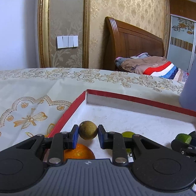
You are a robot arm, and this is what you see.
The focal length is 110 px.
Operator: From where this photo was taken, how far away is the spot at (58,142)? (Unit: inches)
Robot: 3.1
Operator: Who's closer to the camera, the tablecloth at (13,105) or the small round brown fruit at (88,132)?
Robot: small round brown fruit
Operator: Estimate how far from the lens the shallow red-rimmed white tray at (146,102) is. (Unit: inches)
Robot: 9.2
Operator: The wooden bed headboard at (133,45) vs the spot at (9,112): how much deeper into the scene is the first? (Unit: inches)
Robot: 38.4
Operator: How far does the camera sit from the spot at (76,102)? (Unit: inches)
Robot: 8.2
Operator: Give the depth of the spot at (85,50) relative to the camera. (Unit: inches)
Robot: 34.3
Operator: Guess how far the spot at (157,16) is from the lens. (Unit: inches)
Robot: 61.3
